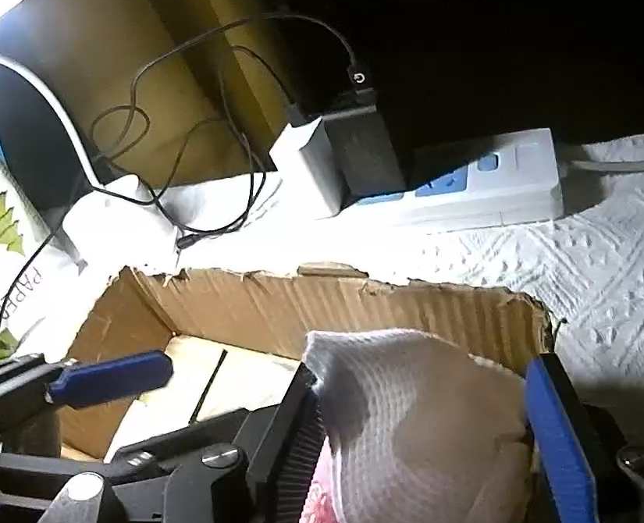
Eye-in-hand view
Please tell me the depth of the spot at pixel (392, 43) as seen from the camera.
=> 436mm from the camera.
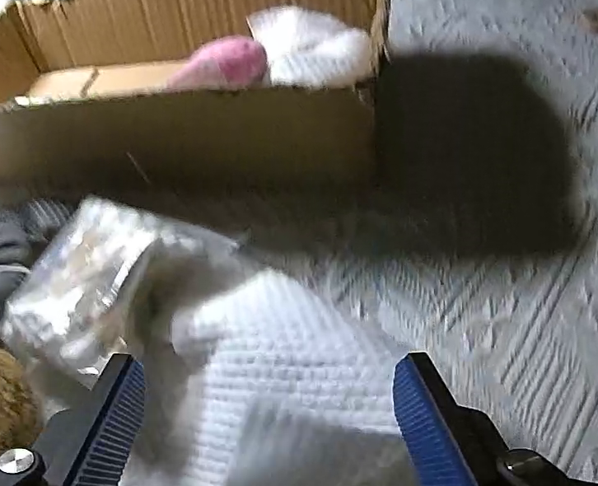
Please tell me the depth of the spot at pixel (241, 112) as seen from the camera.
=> 189mm from the camera.
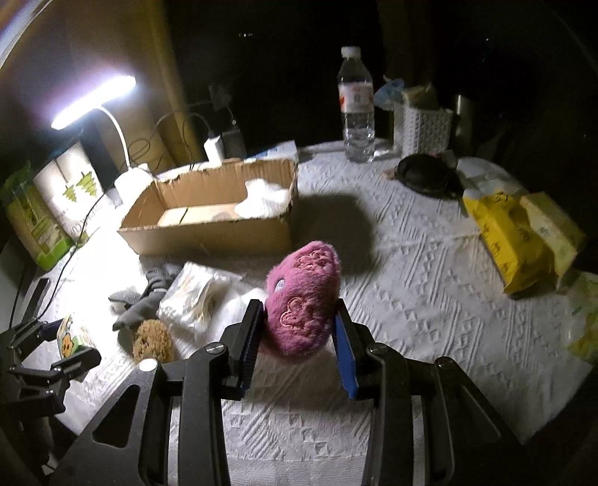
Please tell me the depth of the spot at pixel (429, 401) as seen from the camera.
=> 53mm from the camera.
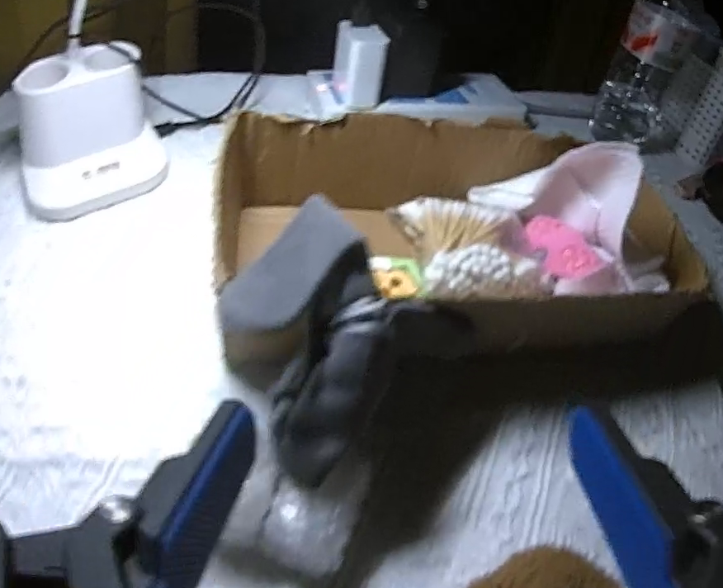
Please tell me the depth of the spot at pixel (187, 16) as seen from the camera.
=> 471mm from the camera.
